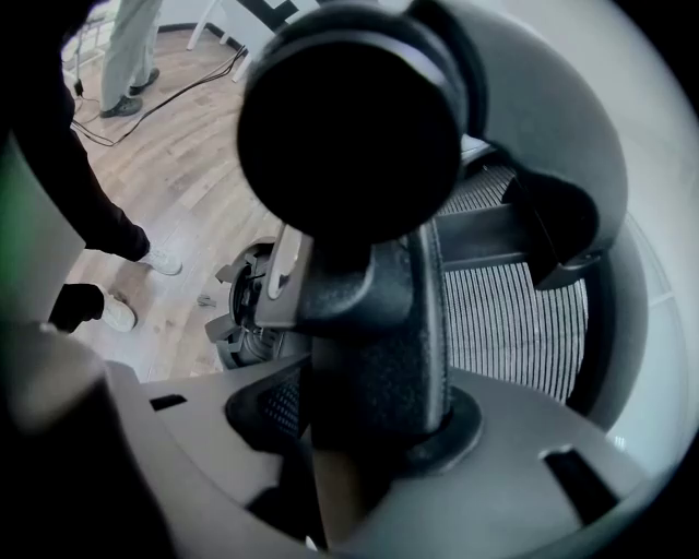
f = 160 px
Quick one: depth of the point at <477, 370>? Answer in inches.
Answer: Depth: 24.1 inches.
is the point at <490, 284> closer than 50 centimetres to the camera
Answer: No.
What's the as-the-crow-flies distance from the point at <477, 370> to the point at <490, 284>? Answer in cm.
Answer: That's roughly 46.6 centimetres.
